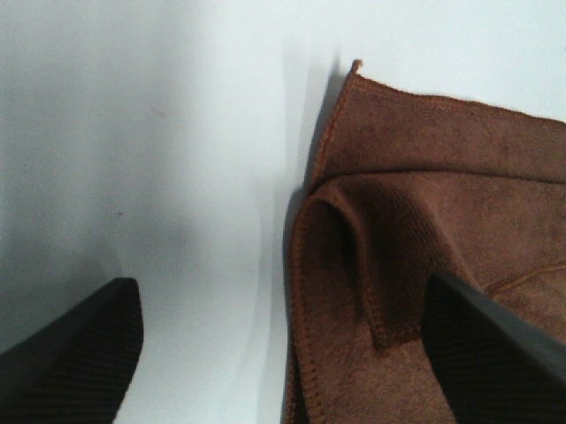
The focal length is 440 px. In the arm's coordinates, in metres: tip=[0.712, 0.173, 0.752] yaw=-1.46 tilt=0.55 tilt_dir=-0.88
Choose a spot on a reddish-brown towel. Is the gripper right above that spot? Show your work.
Reddish-brown towel: at (429, 183)
Spot straight below the gripper: (242, 282)
Error right in the image ≈ 0.075 m
Error up in the image ≈ 0.033 m
Image right, in the arm's axes = (cos(yaw), sin(yaw)) = (cos(-1.46), sin(-1.46)) = (0.111, -0.994)
Image up, in the arm's axes = (-sin(yaw), cos(yaw)) = (0.994, 0.111)
Move = error right · image right + error up · image up = 0.075 · (0.111, -0.994) + 0.033 · (0.994, 0.111) = (0.041, -0.071) m
Goal = tip + move = (0.712, 0.173) + (0.041, -0.071) = (0.753, 0.102) m
Length of the move = √(0.041² + (-0.071)²) = 0.082 m
Lined up (within 0.02 m)? 0.082 ≥ 0.02, so no
